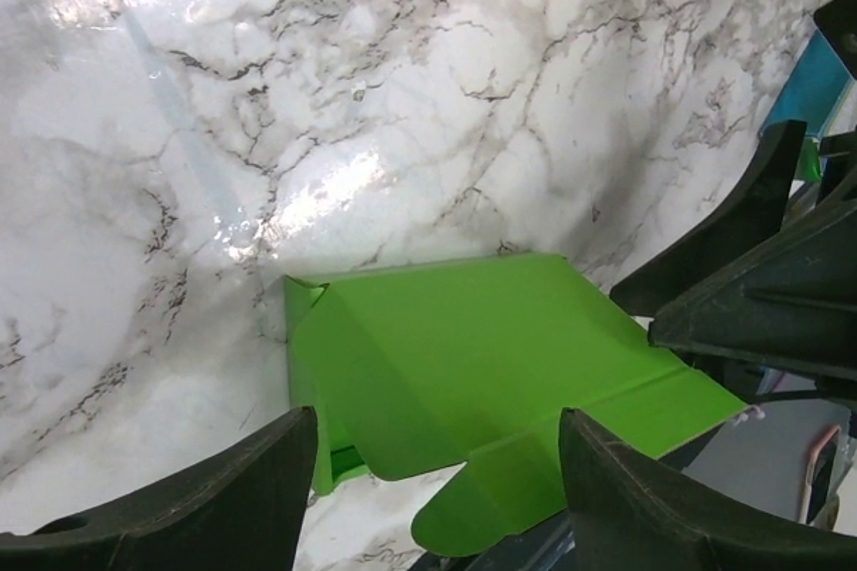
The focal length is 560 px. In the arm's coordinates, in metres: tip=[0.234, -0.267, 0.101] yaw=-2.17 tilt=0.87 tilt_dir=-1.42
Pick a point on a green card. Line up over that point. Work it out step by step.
Green card: at (434, 366)
Where the gripper would land: (391, 395)
Gap right in the picture: about 0.017 m
Gap up in the picture: about 0.005 m
Picture right, in the arm's axes = (cos(yaw), sin(yaw)) = (cos(-2.17), sin(-2.17)) = (-0.564, -0.826)
Picture up, in the arm's axes = (-sin(yaw), cos(yaw)) = (0.826, -0.564)
Move = gap right * picture right + gap up * picture up = 0.017 * (-0.564, -0.826) + 0.005 * (0.826, -0.564) = (-0.005, -0.017) m
New position = tip + move = (0.234, -0.267) + (-0.005, -0.017) = (0.229, -0.284) m
Distance to move = sqrt((-0.005)^2 + (-0.017)^2) = 0.018 m
Lined up before the move (within 0.02 m)? 0.018 < 0.02, so yes
